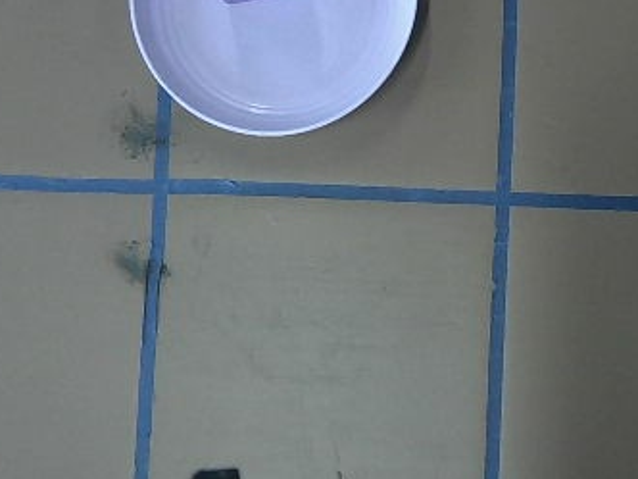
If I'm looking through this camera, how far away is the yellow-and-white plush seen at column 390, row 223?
The camera can't see the yellow-and-white plush from here.

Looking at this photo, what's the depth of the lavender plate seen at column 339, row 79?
613 mm

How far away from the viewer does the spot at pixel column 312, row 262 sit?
627 mm

